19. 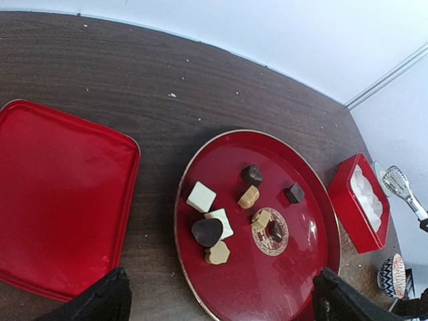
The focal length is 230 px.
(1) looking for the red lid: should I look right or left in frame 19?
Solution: Left
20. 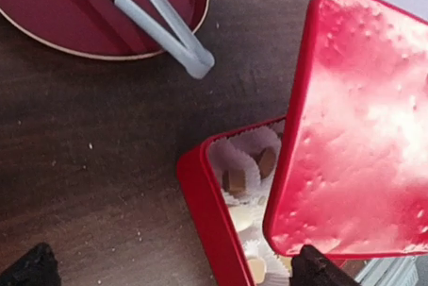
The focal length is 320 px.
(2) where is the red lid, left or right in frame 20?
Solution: Right
